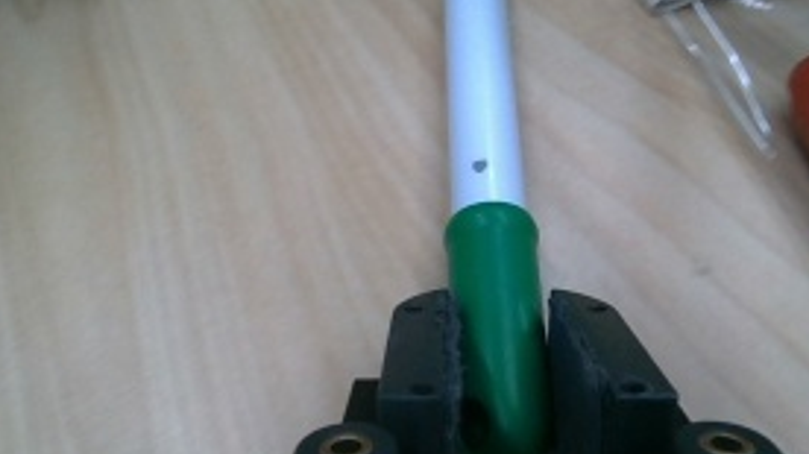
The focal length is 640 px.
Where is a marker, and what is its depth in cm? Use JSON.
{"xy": [482, 136], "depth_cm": 12.9}
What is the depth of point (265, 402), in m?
0.11
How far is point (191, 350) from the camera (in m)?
0.12
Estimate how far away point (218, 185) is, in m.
0.14
